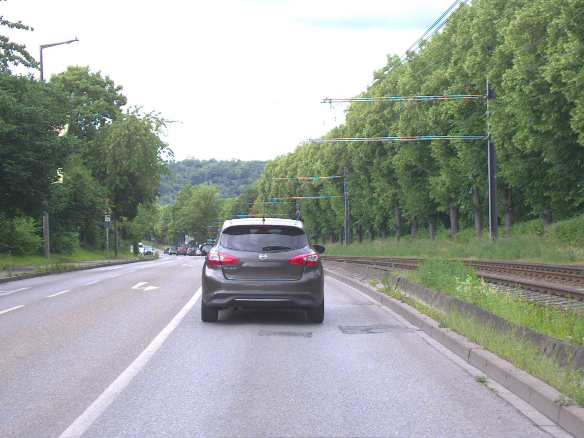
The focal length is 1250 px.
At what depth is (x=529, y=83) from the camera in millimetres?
50178

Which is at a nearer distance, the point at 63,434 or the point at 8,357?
the point at 63,434

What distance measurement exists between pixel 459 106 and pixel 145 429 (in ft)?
191

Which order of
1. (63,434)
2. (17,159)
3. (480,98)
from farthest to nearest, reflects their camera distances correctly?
1. (480,98)
2. (17,159)
3. (63,434)

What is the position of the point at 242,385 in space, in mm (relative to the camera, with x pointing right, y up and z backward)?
(-437, -1469, -11088)

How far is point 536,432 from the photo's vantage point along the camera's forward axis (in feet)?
28.9

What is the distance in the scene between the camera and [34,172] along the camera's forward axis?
46.1 m

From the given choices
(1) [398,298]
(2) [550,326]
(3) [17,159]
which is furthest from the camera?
(3) [17,159]

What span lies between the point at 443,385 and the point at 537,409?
144cm

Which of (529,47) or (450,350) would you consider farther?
(529,47)

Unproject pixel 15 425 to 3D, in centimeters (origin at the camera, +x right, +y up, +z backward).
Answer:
(-198, -147, -898)

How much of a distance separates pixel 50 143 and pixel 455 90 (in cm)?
3112

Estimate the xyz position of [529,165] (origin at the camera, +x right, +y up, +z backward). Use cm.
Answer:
(1100, 249, -5786)

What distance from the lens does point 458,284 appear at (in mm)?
20122

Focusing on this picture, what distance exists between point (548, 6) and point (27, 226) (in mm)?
26491

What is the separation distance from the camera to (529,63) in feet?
165

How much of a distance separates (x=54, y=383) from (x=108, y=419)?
7.07 ft

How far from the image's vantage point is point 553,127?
48.8 meters

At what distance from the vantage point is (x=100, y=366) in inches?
488

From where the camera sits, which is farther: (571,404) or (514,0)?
(514,0)

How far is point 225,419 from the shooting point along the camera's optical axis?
9.17m

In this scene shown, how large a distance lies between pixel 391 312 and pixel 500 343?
7935 mm

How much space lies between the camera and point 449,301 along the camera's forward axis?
63.4ft
